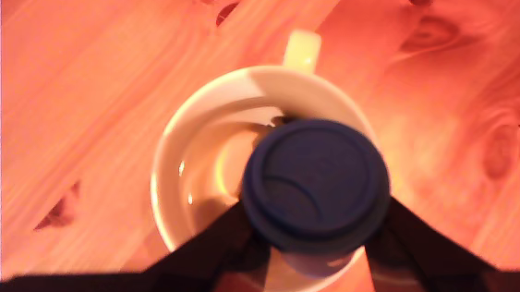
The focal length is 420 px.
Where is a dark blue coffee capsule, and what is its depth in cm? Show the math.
Position in the image: (316, 185)
Endpoints: (259, 143), (373, 234)
Span in the image = √((373 − 259)² + (234 − 143)²) = 146 px
Actual span ≈ 3.5 cm
Depth = focal length × actual span / span in the image = 420 × 3.5 / 146 = 10.1 cm
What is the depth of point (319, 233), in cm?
9.2
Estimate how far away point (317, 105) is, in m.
0.169
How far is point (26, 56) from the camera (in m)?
0.231
